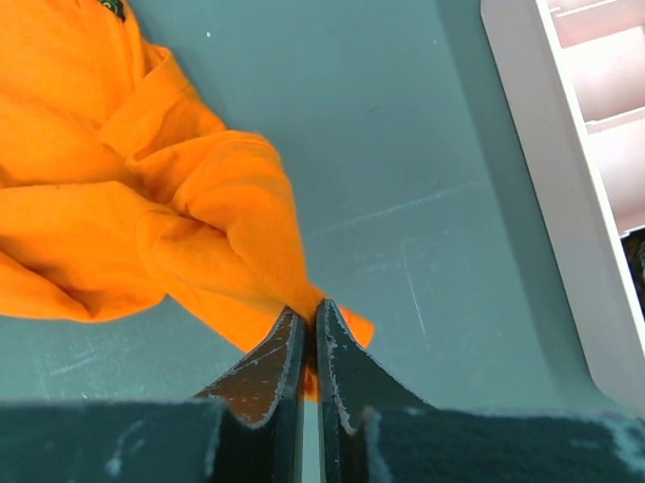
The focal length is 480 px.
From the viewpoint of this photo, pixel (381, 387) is 8.2cm away.
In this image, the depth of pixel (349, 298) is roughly 31.2cm.
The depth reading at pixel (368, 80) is 31.4cm.
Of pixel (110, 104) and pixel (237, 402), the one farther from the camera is pixel (110, 104).
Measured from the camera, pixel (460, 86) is 31.4cm away.
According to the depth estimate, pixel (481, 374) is 31.1cm from the camera.
